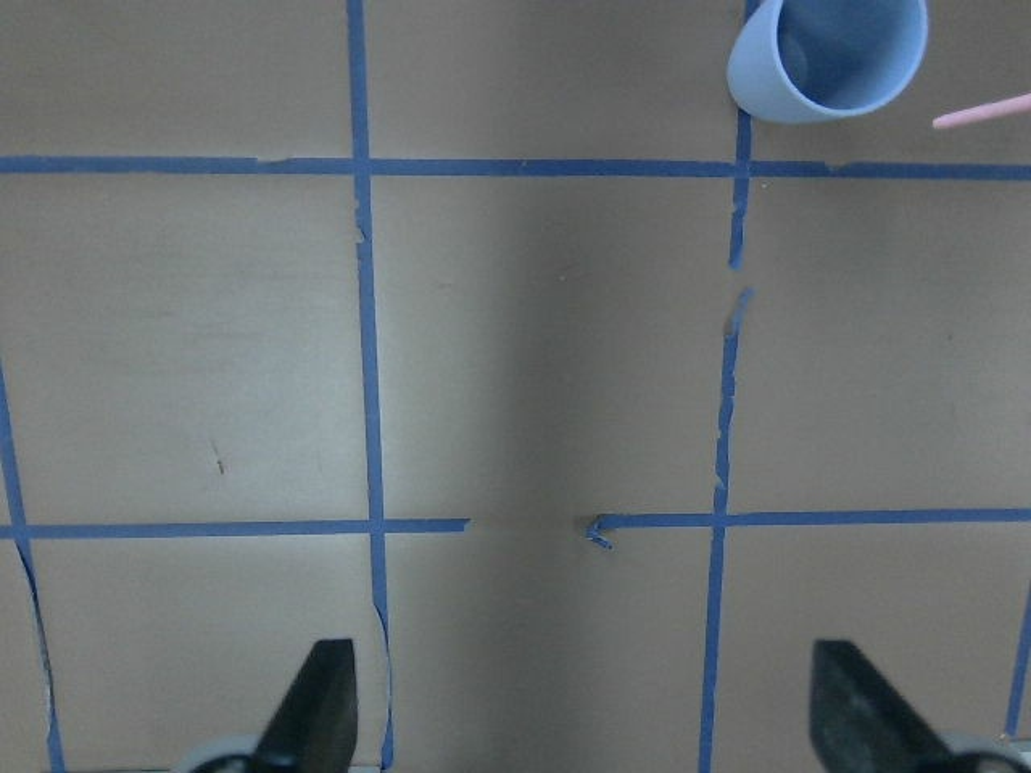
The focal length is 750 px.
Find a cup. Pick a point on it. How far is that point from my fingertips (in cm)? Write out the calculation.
Where the fingertips would meet: at (577, 657), depth ≈ 16.0 cm
Cup: at (811, 60), depth ≈ 46.2 cm
Forward = object depth − fingertip depth = 46.2 − 16.0 = 30.2 cm
Right of the fingertips ≈ 16.8 cm
Down from the fingertips ≈ -26.2 cm
Total distance = √(forward² + right² + down²) = √(30.2² + 16.8² + (-26.2)²) = 43.4 cm
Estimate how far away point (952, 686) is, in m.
0.574
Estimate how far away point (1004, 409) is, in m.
0.525
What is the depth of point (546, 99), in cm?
46.4
